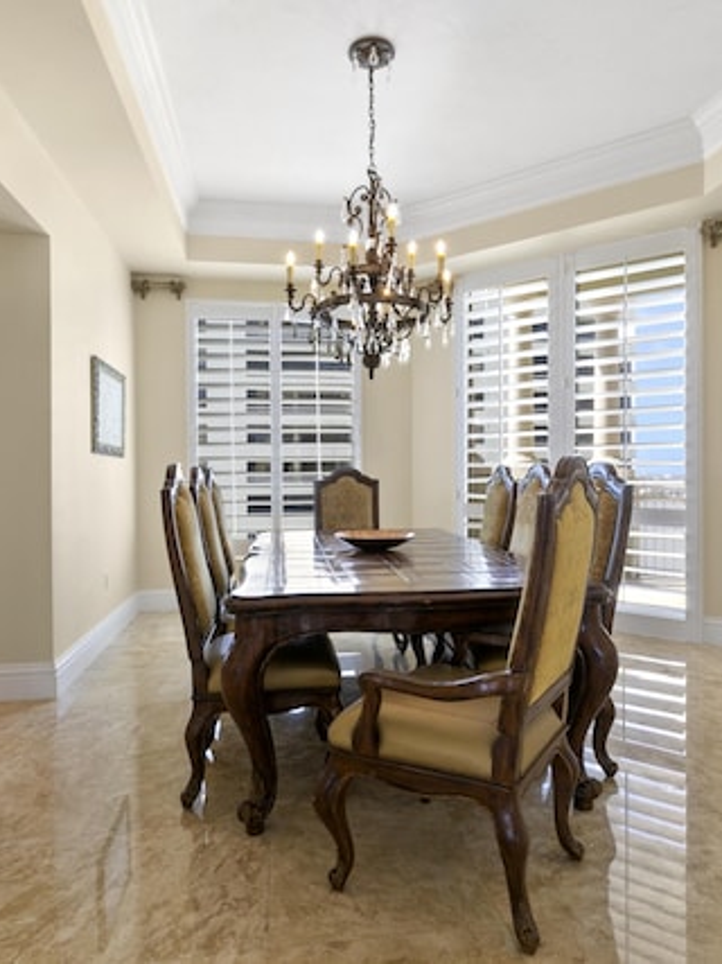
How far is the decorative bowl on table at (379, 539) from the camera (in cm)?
307.6
